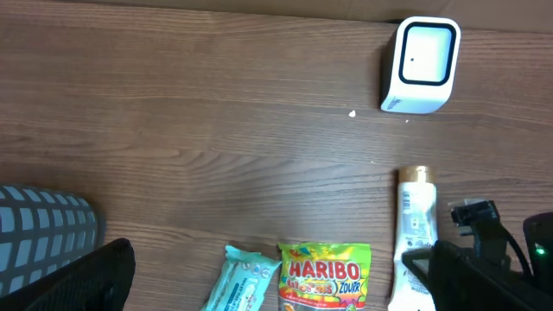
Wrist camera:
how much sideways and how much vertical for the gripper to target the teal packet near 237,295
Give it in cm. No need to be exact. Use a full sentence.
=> Aiming the tool tip at the teal packet near 237,295 without moving forward requires 6 cm left and 27 cm down.
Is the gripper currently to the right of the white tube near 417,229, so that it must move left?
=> no
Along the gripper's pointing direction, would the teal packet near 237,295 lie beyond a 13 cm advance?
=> yes
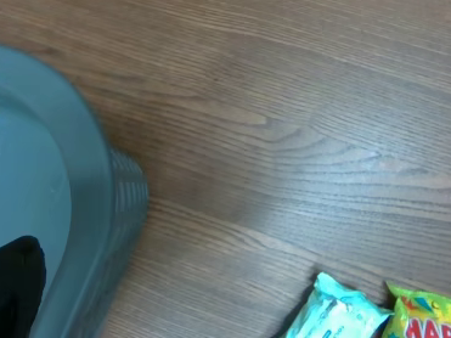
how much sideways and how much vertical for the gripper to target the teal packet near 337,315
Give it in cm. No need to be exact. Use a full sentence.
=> Aiming the tool tip at the teal packet near 337,315 without moving forward requires 9 cm right and 27 cm down.
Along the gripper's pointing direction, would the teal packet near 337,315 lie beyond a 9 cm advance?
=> yes
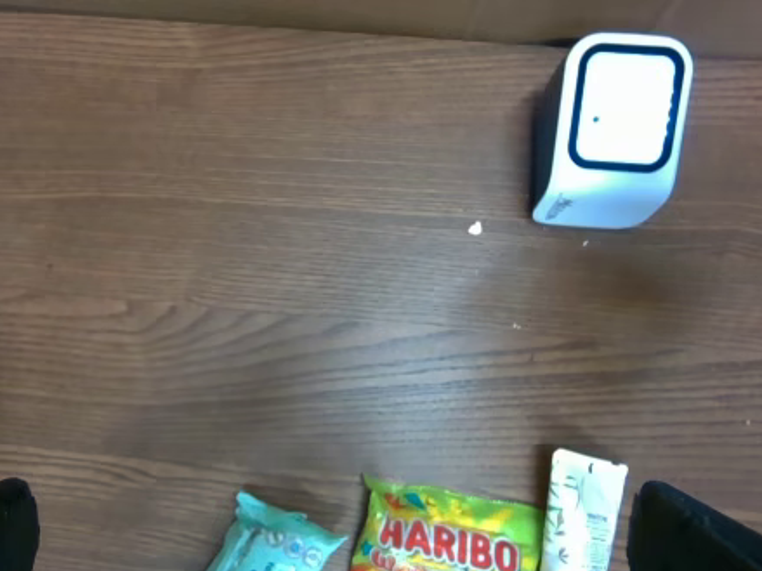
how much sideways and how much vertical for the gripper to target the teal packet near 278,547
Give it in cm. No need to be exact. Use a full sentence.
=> Aiming the tool tip at the teal packet near 278,547 without moving forward requires 3 cm left and 25 cm down.
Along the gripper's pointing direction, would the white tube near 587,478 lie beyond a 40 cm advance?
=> no
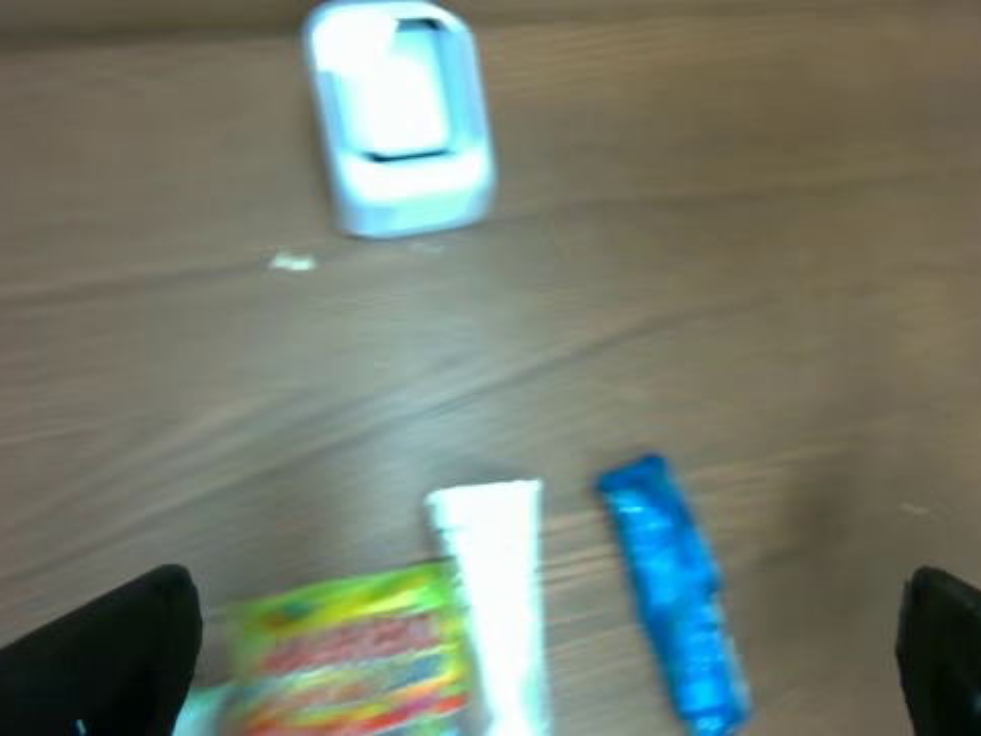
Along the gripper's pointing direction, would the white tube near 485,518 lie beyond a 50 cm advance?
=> no
